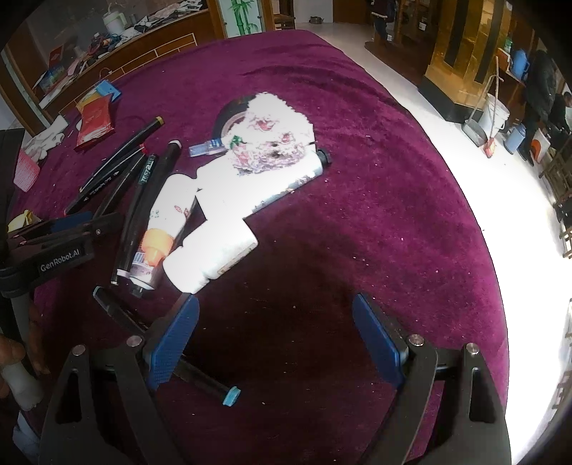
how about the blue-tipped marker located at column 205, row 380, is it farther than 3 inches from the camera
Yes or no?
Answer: yes
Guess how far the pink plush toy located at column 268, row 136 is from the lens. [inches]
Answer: 4.8 inches
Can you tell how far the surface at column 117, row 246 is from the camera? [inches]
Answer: 6.7 inches
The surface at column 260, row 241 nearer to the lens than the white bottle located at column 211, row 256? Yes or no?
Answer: no
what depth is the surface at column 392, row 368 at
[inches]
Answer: 2.4 inches
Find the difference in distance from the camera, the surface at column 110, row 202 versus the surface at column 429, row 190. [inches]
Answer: 1.2 inches
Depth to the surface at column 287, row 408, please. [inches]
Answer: 4.2 inches
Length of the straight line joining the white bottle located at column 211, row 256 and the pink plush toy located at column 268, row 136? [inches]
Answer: 3.1 inches
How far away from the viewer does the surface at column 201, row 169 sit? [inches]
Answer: 6.7 inches
